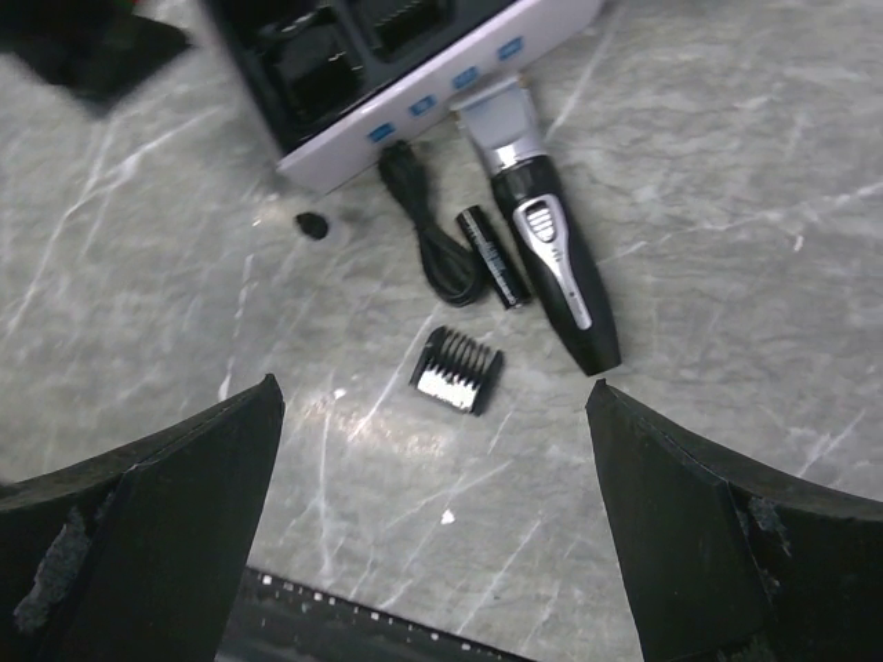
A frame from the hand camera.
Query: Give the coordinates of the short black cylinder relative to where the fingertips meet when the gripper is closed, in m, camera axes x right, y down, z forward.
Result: [0.031, -0.061, 0.174]
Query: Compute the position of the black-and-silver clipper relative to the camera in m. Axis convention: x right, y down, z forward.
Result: [0.051, -0.038, 0.294]
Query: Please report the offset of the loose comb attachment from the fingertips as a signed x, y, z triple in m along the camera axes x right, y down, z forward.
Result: [0.009, 0.008, 0.187]
